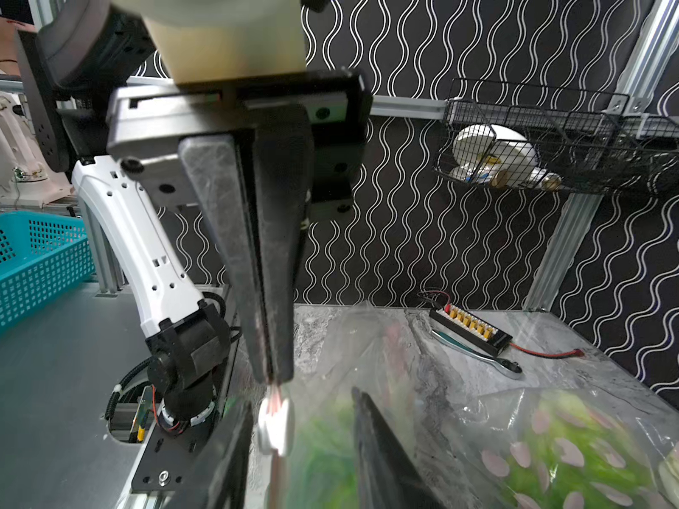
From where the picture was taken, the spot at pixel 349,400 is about 0.44 meters away.
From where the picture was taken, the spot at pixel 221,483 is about 0.06 meters away.
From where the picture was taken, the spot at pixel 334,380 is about 0.47 meters away.
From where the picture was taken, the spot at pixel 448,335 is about 0.59 meters away.
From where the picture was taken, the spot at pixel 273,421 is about 0.09 meters away.
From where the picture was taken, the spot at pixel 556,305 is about 0.76 meters away.
